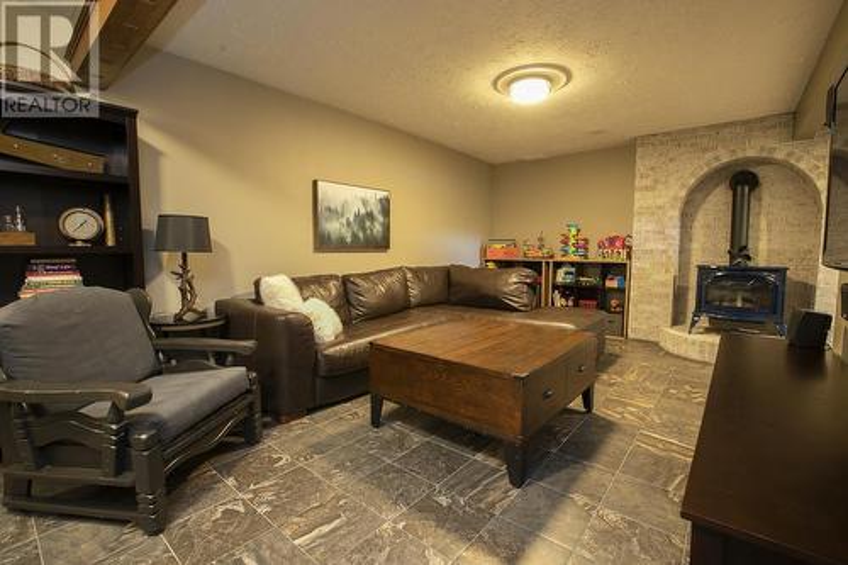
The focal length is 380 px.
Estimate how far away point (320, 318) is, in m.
2.629
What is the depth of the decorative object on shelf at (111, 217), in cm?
234.2
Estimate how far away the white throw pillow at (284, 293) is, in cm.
267.6
